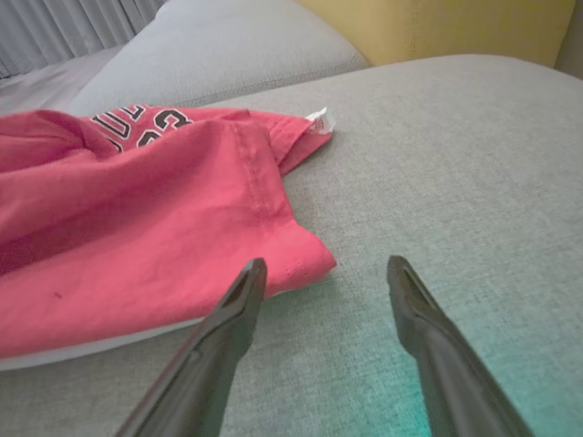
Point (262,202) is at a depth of 144 millimeters.
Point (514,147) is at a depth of 180 millimeters.
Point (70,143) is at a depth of 159 millimeters.
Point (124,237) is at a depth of 135 millimeters.
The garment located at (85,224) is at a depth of 137 millimeters.
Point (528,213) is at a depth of 139 millimeters.
